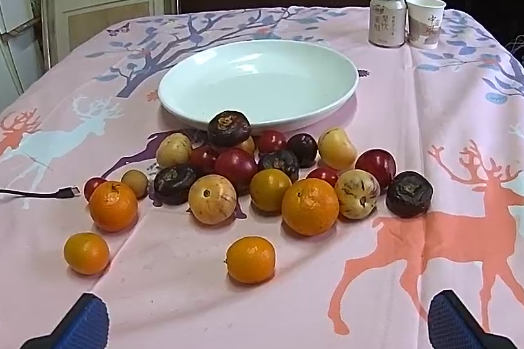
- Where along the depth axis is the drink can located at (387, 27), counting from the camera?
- Roughly 62.7 cm.
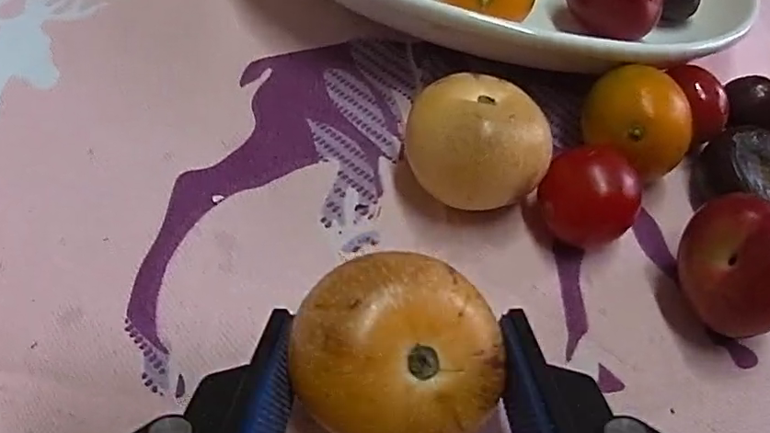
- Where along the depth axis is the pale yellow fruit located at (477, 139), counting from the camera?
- Roughly 14.0 cm.
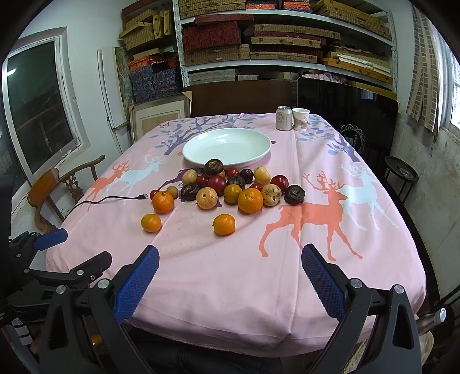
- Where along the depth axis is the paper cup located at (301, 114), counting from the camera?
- Roughly 58.9 cm.
